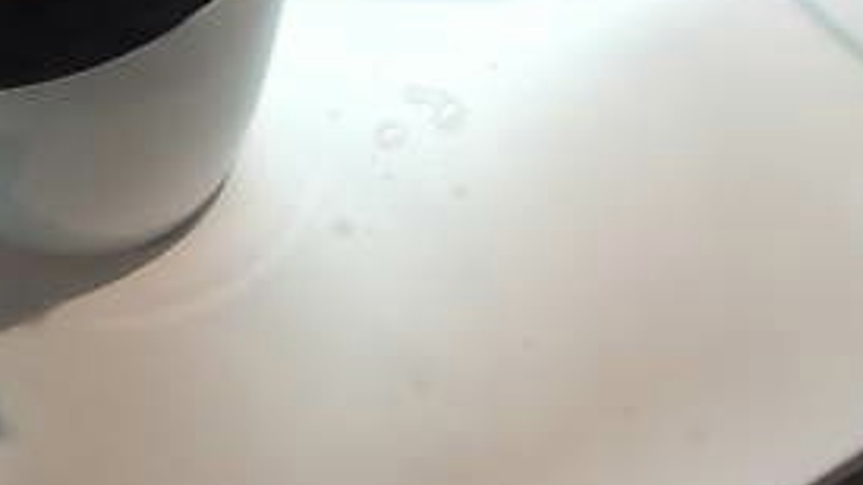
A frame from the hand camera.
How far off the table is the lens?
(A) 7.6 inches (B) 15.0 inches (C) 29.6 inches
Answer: B
